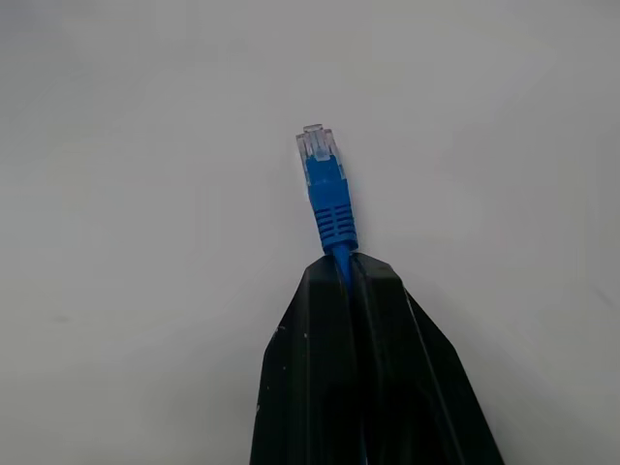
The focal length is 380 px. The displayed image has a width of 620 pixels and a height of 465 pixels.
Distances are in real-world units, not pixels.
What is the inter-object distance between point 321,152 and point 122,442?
91mm

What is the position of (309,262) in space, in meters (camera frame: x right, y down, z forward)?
(0.001, 0.008, 0.111)

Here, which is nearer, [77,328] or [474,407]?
[474,407]

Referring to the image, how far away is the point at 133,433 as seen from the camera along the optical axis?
90 mm

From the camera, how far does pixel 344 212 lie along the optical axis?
0.339 feet

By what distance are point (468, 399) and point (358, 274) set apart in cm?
3.1

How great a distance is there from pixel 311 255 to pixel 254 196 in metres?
0.027

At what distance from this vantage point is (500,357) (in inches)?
3.87

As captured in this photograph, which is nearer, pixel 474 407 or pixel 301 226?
pixel 474 407

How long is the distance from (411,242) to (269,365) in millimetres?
65

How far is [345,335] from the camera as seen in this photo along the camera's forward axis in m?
0.063

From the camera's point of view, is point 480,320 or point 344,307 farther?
point 480,320

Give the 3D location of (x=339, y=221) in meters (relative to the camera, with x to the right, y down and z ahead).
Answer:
(0.009, -0.003, 0.102)

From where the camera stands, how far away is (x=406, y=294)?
0.072m

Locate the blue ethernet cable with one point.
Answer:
[329,207]

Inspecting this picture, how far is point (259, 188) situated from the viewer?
4.80 inches

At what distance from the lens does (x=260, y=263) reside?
0.110 meters

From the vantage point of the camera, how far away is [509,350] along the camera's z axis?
99 mm
